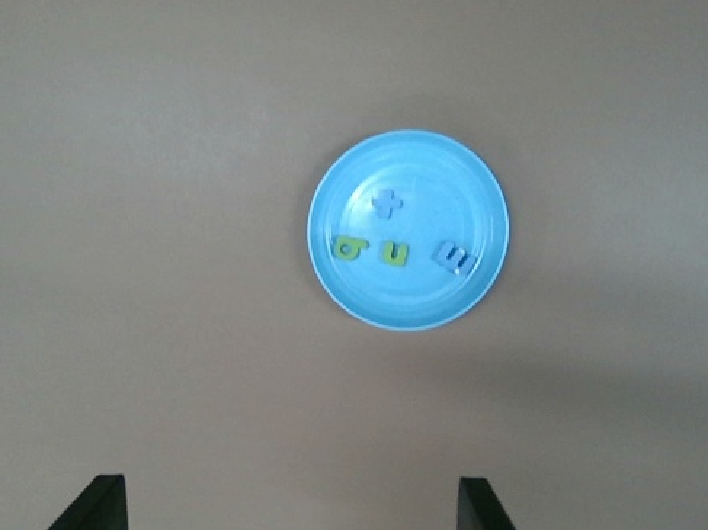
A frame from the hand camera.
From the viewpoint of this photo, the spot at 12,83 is 592 mm away.
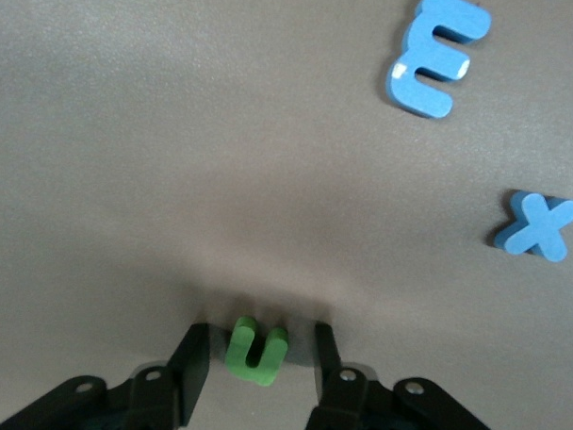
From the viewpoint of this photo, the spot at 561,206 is 134 mm away.
